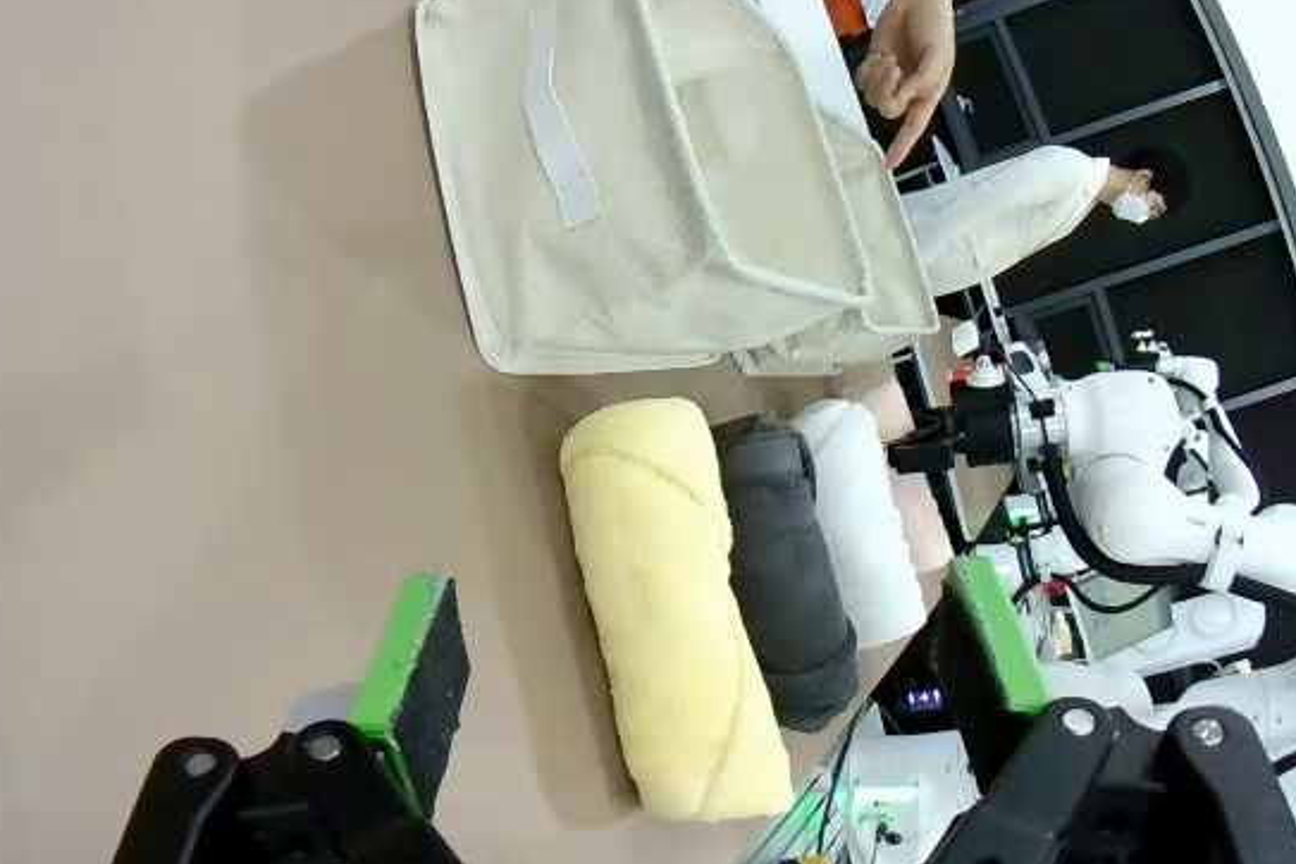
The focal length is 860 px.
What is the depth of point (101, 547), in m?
0.218
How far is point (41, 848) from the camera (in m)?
0.163
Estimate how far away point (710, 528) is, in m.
0.416
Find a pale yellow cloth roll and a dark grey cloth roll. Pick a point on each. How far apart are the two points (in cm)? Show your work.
Pale yellow cloth roll: at (664, 633), depth ≈ 39.6 cm
Dark grey cloth roll: at (793, 574), depth ≈ 52.8 cm
Offset across the image ≈ 7.8 cm
Depth offset = 52.8 - 39.6 = 13.2 cm
Total distance = √(offset across the image² + depth offset²) = √(7.8² + 13.2²) = 15.3 cm
